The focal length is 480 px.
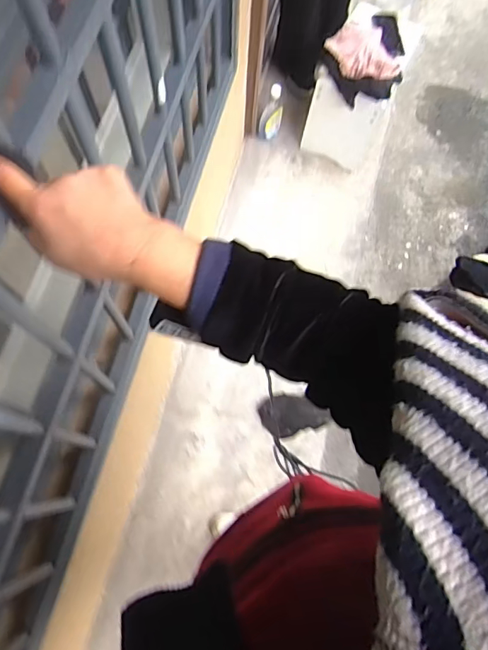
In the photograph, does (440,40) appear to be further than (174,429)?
Yes

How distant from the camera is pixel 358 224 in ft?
5.59

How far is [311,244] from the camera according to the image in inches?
67.26

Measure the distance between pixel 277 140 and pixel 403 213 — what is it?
58.0cm

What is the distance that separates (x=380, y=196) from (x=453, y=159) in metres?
0.41

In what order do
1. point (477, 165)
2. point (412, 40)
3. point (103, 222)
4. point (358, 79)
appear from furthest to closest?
point (477, 165), point (412, 40), point (358, 79), point (103, 222)

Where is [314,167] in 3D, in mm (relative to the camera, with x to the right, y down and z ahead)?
(260, -582, 1791)

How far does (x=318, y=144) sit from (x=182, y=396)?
3.301 ft

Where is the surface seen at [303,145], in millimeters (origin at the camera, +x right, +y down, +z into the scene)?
(218, -663, 1791)

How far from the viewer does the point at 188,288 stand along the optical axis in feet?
1.25

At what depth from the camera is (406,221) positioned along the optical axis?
1.91 meters

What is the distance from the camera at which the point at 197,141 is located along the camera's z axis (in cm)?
108.6

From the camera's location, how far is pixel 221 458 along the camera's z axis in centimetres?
146.8

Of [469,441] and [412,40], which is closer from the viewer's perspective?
[469,441]

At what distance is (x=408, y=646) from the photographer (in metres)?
0.18

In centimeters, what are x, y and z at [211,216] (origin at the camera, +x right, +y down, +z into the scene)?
(-11.3, -37.3, 166.3)

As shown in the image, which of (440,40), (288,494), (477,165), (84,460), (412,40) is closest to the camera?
(288,494)

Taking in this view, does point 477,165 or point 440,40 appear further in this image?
point 440,40

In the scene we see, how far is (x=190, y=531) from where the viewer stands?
1416 millimetres

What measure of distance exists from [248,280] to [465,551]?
0.24 meters

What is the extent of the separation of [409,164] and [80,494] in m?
1.76

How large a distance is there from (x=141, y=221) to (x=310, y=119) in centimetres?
145.6

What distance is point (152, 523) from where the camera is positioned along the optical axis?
1418mm
